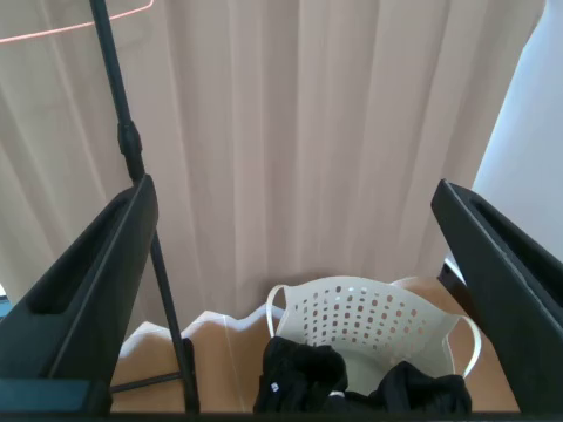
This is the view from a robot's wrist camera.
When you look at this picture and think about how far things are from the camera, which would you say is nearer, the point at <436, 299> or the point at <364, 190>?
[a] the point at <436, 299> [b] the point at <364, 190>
b
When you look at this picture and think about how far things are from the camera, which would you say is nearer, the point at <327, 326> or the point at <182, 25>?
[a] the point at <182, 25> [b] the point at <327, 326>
a
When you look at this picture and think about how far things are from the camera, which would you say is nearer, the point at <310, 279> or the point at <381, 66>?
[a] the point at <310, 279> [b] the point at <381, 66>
b
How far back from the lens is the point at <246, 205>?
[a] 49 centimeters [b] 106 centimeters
b
